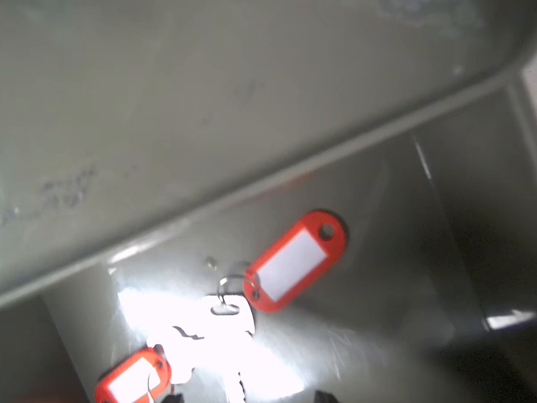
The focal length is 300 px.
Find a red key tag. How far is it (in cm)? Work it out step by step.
Position in the image: (307, 249)
Edge pixels: (250, 303), (339, 221)
Apparent size = √((339 - 250)² + (303 - 221)²) = 121 px
Actual size ≈ 4.9 cm
Depth = focal length × actual size / apparent size = 300 × 4.9 / 121 = 12.1 cm
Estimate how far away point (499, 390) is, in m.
0.116
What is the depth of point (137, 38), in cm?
7.0
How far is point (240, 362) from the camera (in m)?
0.136
